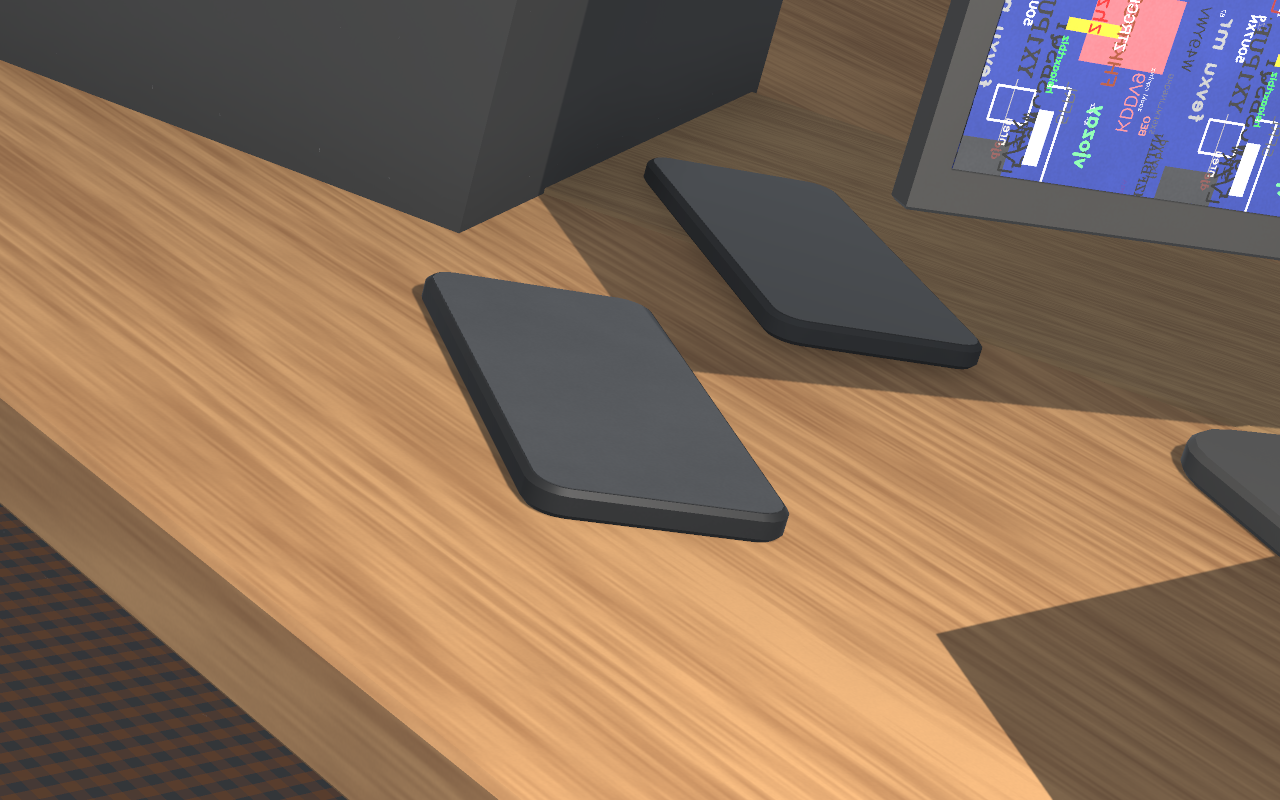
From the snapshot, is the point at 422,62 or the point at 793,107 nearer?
the point at 422,62

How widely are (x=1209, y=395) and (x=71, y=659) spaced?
4.406ft

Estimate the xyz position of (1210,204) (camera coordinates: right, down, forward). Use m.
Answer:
(0.143, -0.049, 0.664)

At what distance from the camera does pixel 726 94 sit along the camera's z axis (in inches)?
41.67

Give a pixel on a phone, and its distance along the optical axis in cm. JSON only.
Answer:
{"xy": [599, 411], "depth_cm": 69.6}

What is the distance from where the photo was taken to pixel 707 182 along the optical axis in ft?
3.014

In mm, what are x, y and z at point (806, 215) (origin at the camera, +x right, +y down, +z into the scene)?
(57, -63, 913)

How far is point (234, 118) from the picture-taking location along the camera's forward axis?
0.847 metres

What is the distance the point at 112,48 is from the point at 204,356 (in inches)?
8.25

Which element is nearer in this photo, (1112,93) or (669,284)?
(1112,93)

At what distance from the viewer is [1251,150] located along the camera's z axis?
66.2 centimetres

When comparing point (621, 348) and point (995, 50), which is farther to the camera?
point (621, 348)

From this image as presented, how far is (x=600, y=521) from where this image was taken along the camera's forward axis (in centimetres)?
64.9

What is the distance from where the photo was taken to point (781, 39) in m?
1.208

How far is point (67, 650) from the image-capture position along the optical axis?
2.053 m

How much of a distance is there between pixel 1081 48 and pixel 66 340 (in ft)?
0.859

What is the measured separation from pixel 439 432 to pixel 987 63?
6.61 inches

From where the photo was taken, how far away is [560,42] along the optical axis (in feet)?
2.799
